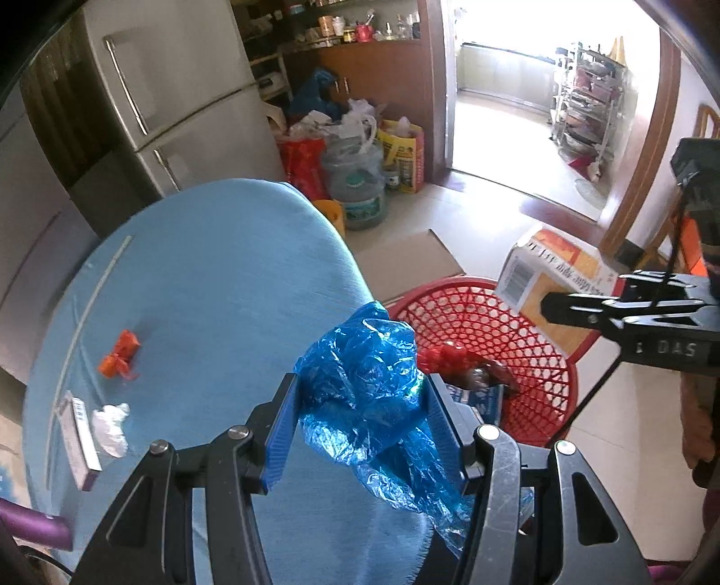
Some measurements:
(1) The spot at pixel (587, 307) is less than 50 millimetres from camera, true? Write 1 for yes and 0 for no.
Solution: 0
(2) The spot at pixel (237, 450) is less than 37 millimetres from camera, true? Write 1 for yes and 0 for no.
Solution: 0
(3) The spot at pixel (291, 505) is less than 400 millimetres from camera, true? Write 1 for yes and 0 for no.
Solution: 1
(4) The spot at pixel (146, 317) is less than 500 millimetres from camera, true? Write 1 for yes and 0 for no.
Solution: 1
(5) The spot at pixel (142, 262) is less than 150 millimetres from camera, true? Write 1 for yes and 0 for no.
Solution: 0
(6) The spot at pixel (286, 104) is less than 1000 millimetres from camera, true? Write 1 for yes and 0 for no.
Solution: 0
